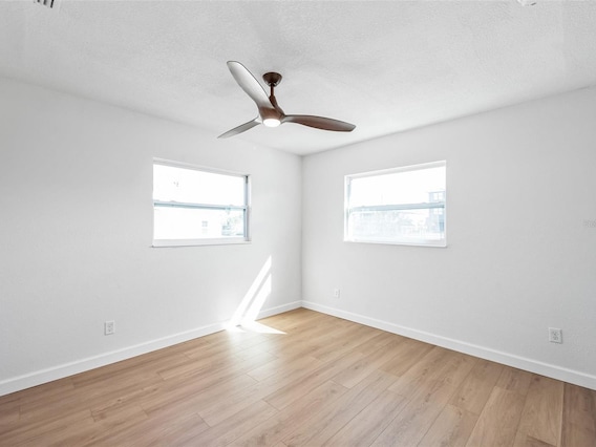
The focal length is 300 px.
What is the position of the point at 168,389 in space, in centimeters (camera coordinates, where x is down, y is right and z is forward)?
(131, -102, 228)

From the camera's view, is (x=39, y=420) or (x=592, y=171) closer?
(x=39, y=420)

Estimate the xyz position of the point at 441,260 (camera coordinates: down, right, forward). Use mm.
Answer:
(405, 1542, 3275)

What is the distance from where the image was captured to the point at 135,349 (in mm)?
2840

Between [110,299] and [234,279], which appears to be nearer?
[110,299]

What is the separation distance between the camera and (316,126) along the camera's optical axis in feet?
7.65

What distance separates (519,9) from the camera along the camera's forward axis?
1.62 meters

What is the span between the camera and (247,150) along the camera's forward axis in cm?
389

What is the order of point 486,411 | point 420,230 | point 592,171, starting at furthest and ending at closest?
1. point 420,230
2. point 592,171
3. point 486,411

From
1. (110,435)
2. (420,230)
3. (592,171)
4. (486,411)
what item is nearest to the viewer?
(110,435)

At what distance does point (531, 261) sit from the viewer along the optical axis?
274cm

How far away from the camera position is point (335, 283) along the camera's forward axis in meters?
4.25

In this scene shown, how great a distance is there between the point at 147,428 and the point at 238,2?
2552mm

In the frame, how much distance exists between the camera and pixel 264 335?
345 cm

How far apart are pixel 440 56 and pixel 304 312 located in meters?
3.52

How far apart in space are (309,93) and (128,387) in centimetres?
283

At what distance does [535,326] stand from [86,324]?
399 centimetres

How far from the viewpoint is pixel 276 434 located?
5.95 ft

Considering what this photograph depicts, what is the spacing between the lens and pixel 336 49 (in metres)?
1.94

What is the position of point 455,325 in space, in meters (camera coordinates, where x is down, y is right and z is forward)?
(1.07, 1.64, 3.16)

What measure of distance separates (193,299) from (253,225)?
4.01 ft

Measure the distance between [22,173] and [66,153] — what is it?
348mm
